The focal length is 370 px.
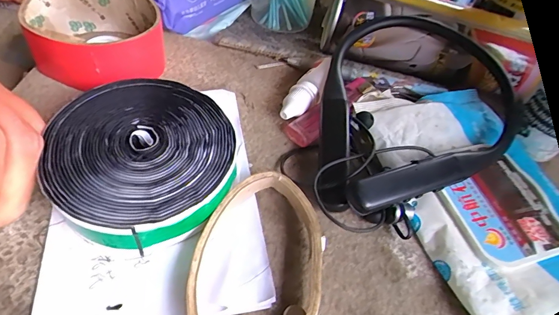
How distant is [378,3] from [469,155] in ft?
0.455

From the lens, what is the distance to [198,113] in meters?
0.212

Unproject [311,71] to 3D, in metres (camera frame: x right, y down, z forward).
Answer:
(0.022, -0.060, 0.257)

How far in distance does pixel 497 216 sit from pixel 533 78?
0.529 ft

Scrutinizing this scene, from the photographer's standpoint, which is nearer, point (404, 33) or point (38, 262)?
point (38, 262)

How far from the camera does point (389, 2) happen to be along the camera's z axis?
0.283 metres

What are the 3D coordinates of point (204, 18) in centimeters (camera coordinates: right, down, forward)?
(-6.5, -11.9, 31.7)

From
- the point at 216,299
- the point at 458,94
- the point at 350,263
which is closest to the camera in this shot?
the point at 216,299

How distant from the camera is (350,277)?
0.191 metres

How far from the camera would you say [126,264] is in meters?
0.179

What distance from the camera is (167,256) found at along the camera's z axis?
18.4cm

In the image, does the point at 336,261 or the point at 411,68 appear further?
the point at 411,68

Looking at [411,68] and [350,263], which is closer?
[350,263]

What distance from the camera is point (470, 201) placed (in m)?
0.215

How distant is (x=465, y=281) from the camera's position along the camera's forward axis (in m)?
0.185

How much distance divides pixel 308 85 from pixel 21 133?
16.5cm

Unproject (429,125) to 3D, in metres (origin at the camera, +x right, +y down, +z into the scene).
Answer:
(0.099, -0.021, 0.243)

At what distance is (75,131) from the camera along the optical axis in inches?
7.55

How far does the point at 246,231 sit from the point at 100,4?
0.676 ft

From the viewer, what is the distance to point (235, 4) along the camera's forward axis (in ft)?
1.155

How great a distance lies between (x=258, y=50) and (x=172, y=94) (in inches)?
3.96

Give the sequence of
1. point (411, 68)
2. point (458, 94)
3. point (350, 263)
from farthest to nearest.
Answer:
point (411, 68)
point (458, 94)
point (350, 263)

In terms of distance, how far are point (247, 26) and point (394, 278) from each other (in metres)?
0.259
